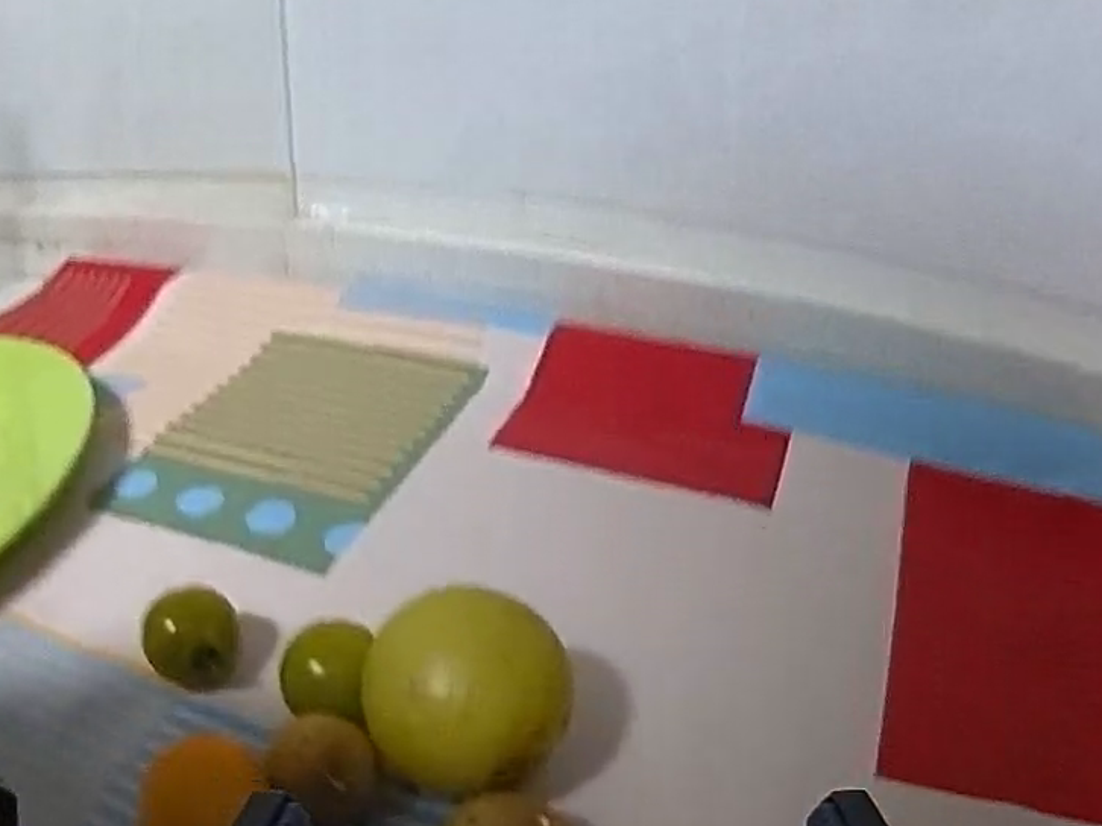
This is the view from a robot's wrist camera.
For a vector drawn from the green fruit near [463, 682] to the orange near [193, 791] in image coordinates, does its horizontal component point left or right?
left
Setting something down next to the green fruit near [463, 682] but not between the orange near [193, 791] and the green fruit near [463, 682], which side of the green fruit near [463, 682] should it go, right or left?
right
